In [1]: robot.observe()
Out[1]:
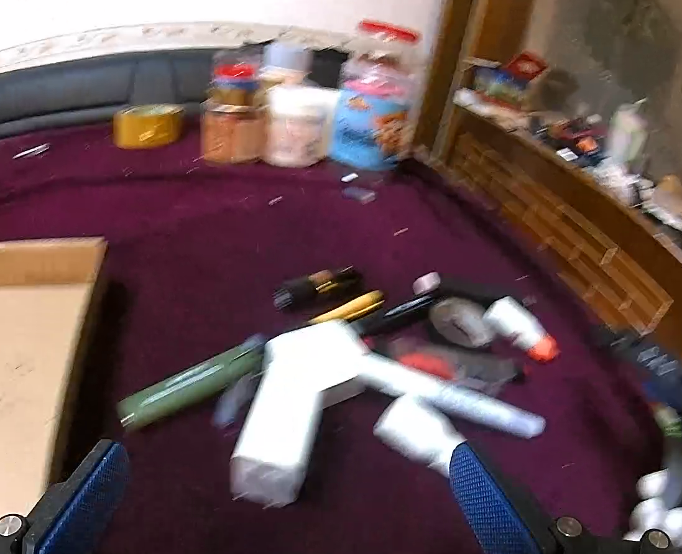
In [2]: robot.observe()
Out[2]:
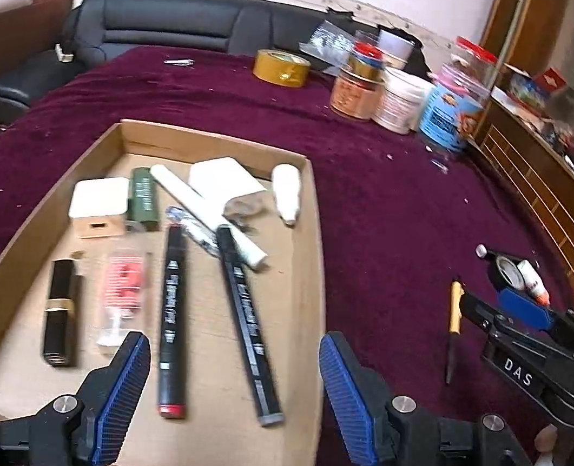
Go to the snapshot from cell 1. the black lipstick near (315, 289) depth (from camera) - 27 cm
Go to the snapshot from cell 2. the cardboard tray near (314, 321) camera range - 20 cm
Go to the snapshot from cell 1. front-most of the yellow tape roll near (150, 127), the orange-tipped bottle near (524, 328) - The orange-tipped bottle
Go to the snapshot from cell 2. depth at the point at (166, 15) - 120 cm
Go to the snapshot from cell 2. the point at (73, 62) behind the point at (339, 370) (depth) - 104 cm
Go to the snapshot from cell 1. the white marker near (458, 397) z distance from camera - 21 cm
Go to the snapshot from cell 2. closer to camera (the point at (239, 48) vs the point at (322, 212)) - The point at (322, 212)
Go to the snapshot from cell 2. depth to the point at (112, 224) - 23 cm
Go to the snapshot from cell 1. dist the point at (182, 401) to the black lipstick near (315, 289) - 13 cm
